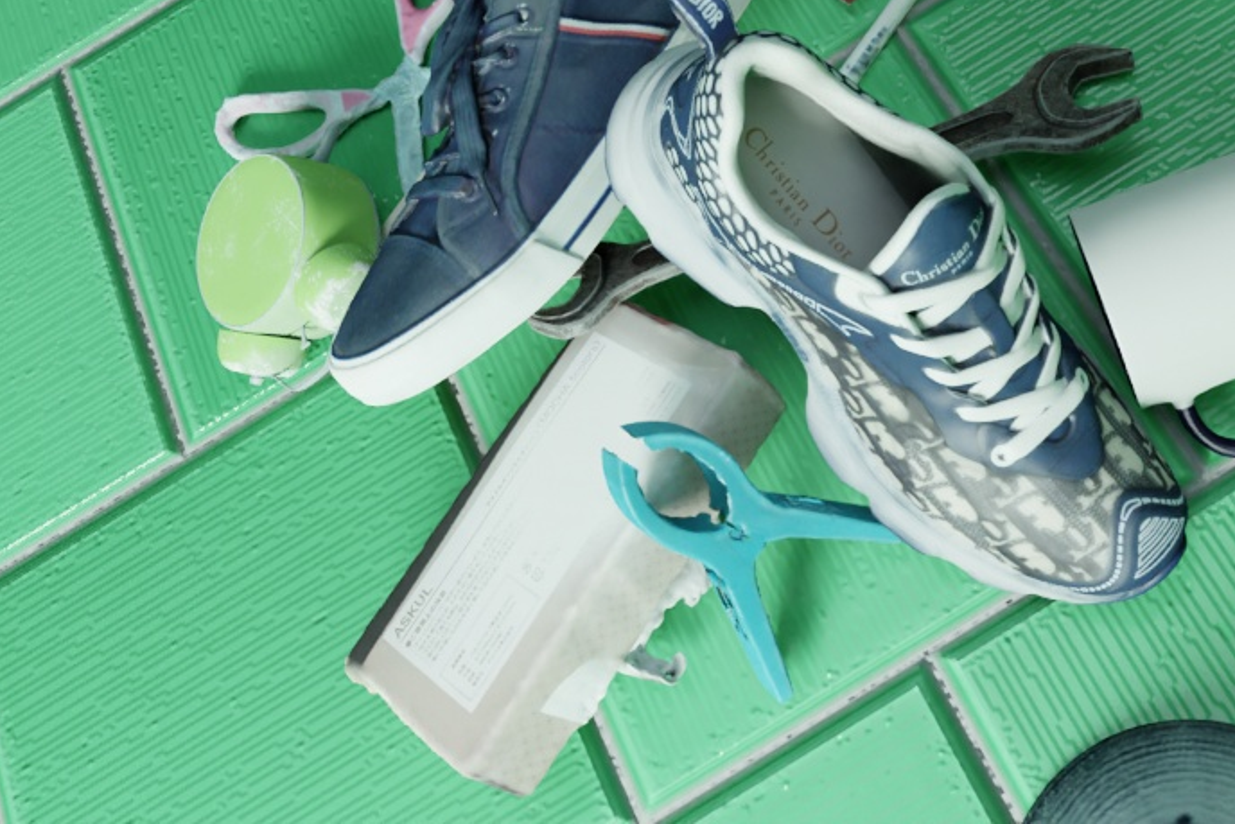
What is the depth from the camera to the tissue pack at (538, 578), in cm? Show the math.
Edges: (731, 350), (447, 763)
True size across the view ≈ 19.7 cm
Size in pixels = √((731 - 447)² + (763 - 350)²) = 501 px
Focal length ≈ 1650 px
Depth = focal length · true size / size in pixels = 1650 · 19.7 / 501 = 64.9 cm
